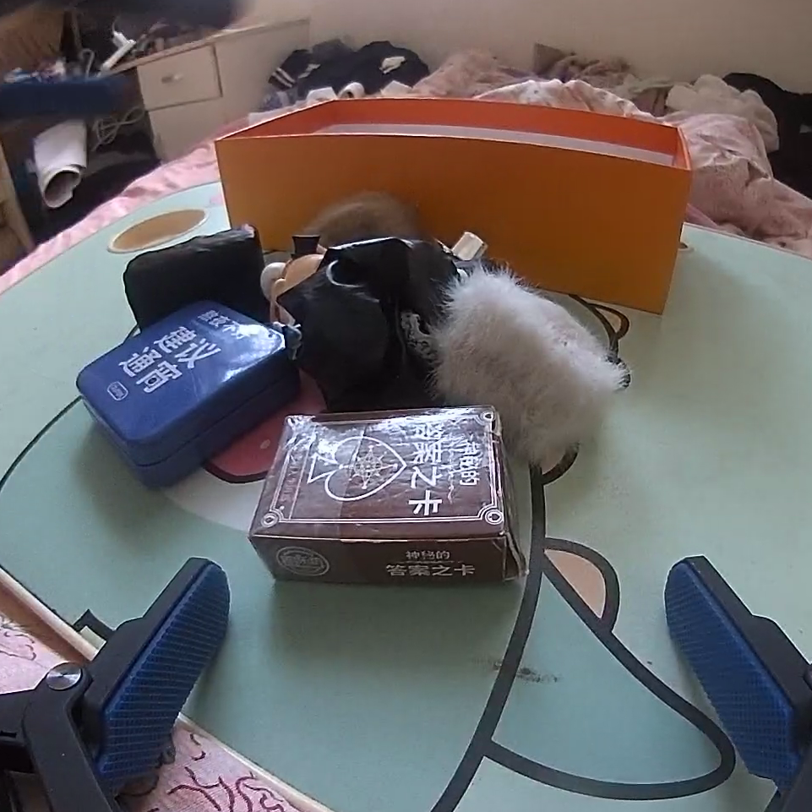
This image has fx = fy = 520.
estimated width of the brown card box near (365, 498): 5.7 cm
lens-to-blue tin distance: 14.3 cm
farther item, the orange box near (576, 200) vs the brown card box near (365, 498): the orange box
